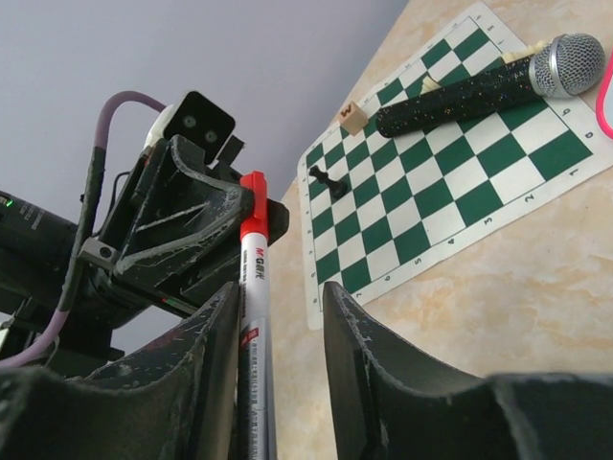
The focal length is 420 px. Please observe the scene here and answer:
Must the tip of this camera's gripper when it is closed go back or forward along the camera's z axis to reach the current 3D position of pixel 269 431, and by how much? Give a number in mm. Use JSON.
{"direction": "back", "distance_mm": 41}

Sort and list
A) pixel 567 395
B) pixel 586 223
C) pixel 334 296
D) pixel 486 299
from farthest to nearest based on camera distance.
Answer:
1. pixel 486 299
2. pixel 586 223
3. pixel 334 296
4. pixel 567 395

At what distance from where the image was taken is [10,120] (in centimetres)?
52.0

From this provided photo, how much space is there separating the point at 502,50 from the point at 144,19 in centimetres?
45.6

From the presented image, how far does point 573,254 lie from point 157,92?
543 mm

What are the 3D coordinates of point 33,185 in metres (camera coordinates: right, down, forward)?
(-0.375, -0.061, 0.552)

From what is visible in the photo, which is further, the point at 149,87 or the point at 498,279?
the point at 149,87

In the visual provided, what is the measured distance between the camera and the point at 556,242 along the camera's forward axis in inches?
12.53

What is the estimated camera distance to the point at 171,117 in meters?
0.275

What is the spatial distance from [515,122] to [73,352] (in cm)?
42.2

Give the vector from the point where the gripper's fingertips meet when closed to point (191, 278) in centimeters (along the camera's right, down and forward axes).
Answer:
(-5.0, 0.3, 5.9)

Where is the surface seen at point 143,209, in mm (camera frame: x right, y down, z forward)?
(-88, -11, 220)

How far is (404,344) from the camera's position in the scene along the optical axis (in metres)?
0.088

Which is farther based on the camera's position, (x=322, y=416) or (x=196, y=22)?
(x=196, y=22)

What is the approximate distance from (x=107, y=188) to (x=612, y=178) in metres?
0.589

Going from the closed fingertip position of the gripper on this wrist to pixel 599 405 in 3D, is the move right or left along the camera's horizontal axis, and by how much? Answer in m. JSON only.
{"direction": "right", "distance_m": 0.031}

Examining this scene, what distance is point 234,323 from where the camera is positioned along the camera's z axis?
0.120 meters

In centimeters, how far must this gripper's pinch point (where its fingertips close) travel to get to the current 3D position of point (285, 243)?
44.9

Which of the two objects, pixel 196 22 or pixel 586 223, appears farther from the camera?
pixel 196 22

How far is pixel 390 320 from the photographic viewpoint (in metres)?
0.398

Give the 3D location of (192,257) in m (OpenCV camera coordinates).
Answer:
(-0.052, 0.012, 0.188)

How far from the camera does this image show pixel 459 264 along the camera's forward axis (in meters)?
0.372

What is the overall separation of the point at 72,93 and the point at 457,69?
1.628 feet

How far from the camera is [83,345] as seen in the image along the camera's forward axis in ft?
0.929

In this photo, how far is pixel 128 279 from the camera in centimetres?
20.3

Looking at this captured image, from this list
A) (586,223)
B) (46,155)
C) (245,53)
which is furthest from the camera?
(245,53)

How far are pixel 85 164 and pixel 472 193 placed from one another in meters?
0.506
